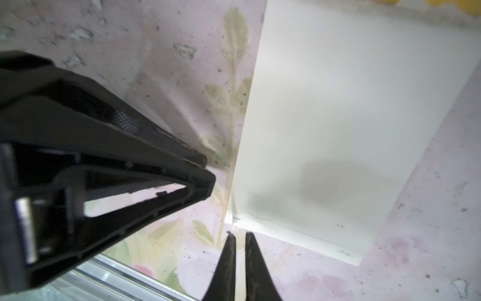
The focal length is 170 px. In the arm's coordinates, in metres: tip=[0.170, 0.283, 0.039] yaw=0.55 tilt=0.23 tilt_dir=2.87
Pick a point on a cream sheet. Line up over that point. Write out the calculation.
Cream sheet: pixel (358, 84)
Where the gripper would land: (246, 209)
Offset right in the image ≈ 0.059 m
Offset up in the image ≈ 0.080 m
Image right, in the arm's axes = (cos(yaw), sin(yaw)) = (cos(0.55), sin(0.55)) = (0.853, 0.523)
Image up, in the arm's axes = (-sin(yaw), cos(yaw)) = (-0.523, 0.853)
Move = offset right × image right + offset up × image up = 0.059 × (0.853, 0.523) + 0.080 × (-0.523, 0.853) = (0.008, 0.099) m
Target = tip + move = (0.170, 0.283) + (0.008, 0.099) = (0.178, 0.382) m
Length of the move = √(0.008² + 0.099²) = 0.099 m
Lined up to begin with (within 0.02 m)? 0.099 ≥ 0.02, so no
